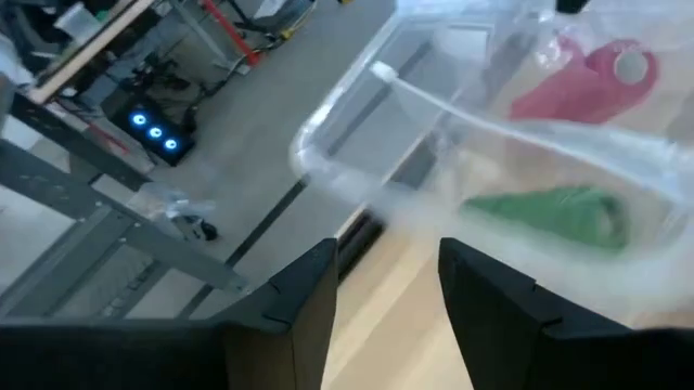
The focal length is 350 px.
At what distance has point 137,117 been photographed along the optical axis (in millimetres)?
2131

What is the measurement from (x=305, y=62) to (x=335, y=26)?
35.9cm

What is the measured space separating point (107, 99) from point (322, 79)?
1.39 meters

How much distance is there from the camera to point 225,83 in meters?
2.71

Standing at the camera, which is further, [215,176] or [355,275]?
[215,176]

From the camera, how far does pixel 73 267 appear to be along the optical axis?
0.81m

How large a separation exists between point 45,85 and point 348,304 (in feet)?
8.45

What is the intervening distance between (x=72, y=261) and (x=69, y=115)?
1.91 metres

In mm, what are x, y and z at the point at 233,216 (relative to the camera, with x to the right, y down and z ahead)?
(-568, 85, 1709)

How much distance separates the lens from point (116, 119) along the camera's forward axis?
6.860 feet

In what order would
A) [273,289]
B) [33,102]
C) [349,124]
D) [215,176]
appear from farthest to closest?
[215,176]
[33,102]
[349,124]
[273,289]

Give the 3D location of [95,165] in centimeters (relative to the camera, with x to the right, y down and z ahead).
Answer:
(-90.6, -11.9, 123.7)

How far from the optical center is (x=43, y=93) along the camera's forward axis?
2019 millimetres

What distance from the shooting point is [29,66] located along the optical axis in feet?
7.10

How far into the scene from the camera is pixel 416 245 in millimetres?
318

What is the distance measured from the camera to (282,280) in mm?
77

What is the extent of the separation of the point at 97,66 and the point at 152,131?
55.2 cm

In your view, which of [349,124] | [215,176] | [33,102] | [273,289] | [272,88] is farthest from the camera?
[272,88]

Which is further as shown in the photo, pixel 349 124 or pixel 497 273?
pixel 349 124

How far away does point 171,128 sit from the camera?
89.34 inches

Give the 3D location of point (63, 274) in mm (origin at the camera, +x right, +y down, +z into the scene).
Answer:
(-670, 178, 810)

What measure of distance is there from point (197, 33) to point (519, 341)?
2.98 metres
